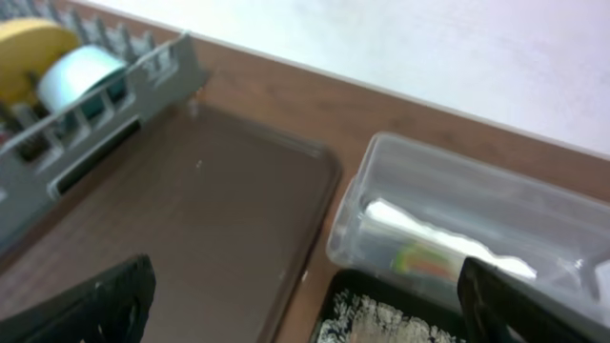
Prompt: How much farther into the scene does the spot at pixel (565,126) lie than the spot at pixel (237,154), in mm? Roughly is fine. Just the number.
Response: 77

Prompt: How much farther into the scene does the spot at pixel (336,50) lie than the spot at pixel (561,44), in mm? Roughly is fine. Just the number.
Response: 132

Prompt: How much farther into the scene does the spot at pixel (437,148) lie than the spot at pixel (186,224), in mm? Roughly is fine. Just the number.
Response: 143

Prompt: Determine the distance from the spot at pixel (561,44) to the spot at pixel (336,50). In mm, please. Roughly is fine. Just the number.
Response: 353

Prompt: What depth would a depth sensor at the camera report for the spot at pixel (403,56), in mm? Roughly is fine. Just the number.
Response: 558

Prompt: Measure how far the spot at pixel (237,154) and the spot at pixel (437,148) are from each other. In mm, please. Roughly is fine. Just the number.
Response: 330

Prompt: The spot at pixel (186,224) is how far from the spot at pixel (565,126), in mm? Roughly is fine. Just the number.
Response: 643

